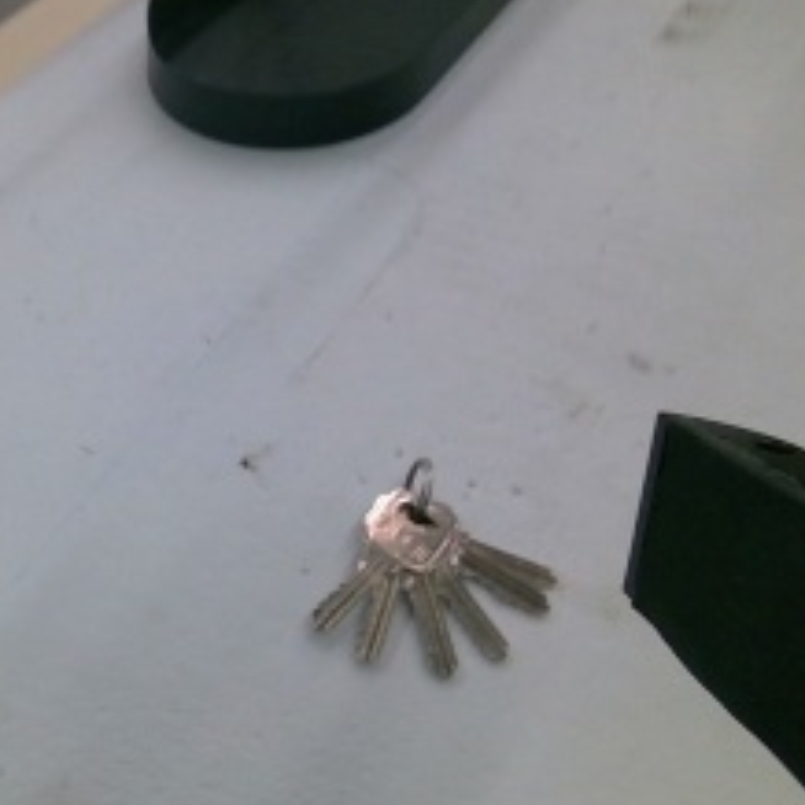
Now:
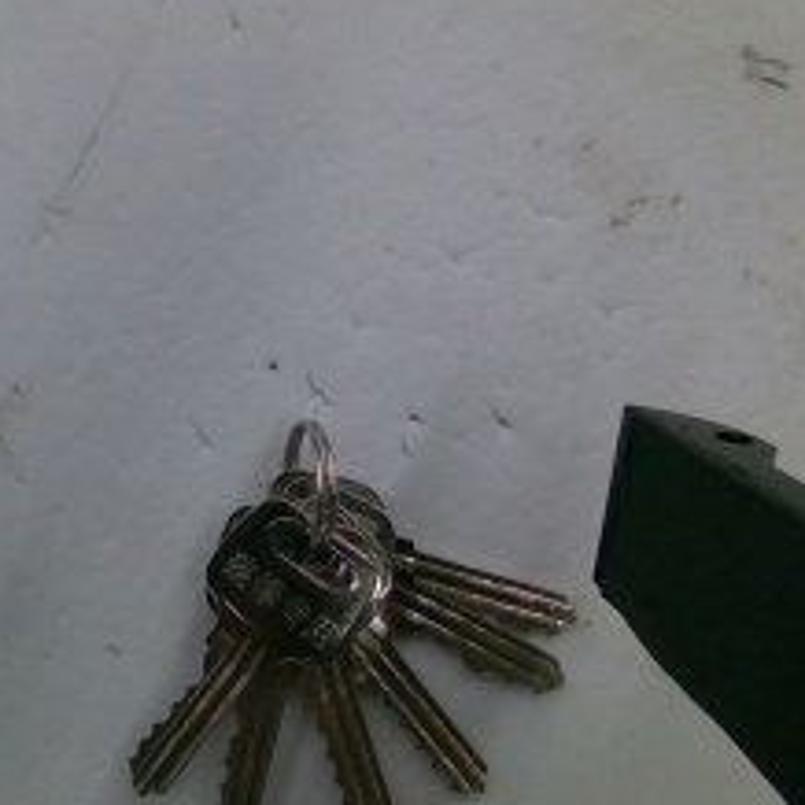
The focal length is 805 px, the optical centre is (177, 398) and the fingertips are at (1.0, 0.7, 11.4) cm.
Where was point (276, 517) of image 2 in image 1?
[401, 500]
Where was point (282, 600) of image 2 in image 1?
[401, 537]
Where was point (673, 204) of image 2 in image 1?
[599, 410]
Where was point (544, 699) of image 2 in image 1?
[541, 622]
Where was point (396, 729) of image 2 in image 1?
[458, 625]
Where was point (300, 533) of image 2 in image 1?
[415, 507]
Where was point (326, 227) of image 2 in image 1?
[430, 400]
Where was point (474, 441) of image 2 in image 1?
[502, 497]
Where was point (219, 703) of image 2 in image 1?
[363, 585]
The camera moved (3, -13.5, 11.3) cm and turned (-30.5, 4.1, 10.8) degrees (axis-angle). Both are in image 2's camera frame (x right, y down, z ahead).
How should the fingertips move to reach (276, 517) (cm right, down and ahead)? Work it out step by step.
In image 1: (401, 500)
Lens distortion: small
With the camera's turn undone = (401, 500) rotated by (30.5, -4.1, -10.8) degrees = (330, 12)
Disparity in y = 12 − 517 = -505 px
Pixels from centre = 12 − 398 = -386 px
Depth = (focal length × move down − pixels from centre × move ahead) ÷ disparity = (805 × (-13.5) − (-386) × 11.3) ÷ (-505) = (-10867.5 − (-4361.8)) ÷ (-505) = -6505.7 ÷ (-505) = 12.9 cm
Right of the camera = (x − centre x) × depth ÷ focal length = (276 − 177) × 12.9 ÷ 805 = 1.6 cm
Down from the camera = (y − centre y) × depth ÷ focal length = (517 − 398) × 12.9 ÷ 805 = 1.9 cm
Offset = (right, down, depth) − fingertips = (1.6, 1.9, 12.9) − (1.0, 0.7, 11.4) = (0.6, 1.2, 1.5) cm
Is that point where the fingertips would close? maybe
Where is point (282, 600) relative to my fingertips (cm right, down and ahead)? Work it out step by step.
In image 1: (401, 537)
Lens distortion: small
With the camera's turn undone = (401, 537) rotated by (30.5, -4.1, -10.8) degrees = (332, 55)
Disparity in y = 55 − 600 = -545 px
Pixels from centre = 55 − 398 = -343 px
Depth = (focal length × move down − pixels from centre × move ahead) ÷ disparity = (805 × (-13.5) − (-343) × 11.3) ÷ (-545) = (-10867.5 − (-3875.9)) ÷ (-545) = -6991.6 ÷ (-545) = 12.8 cm
Right of the camera = (x − centre x) × depth ÷ focal length = (282 − 177) × 12.8 ÷ 805 = 1.7 cm
Down from the camera = (y − centre y) × depth ÷ focal length = (600 − 398) × 12.8 ÷ 805 = 3.2 cm
Offset = (right, down, depth) − fingertips = (1.7, 3.2, 12.8) − (1.0, 0.7, 11.4) = (0.7, 2.5, 1.4) cm
Is that point where the fingertips would close? no
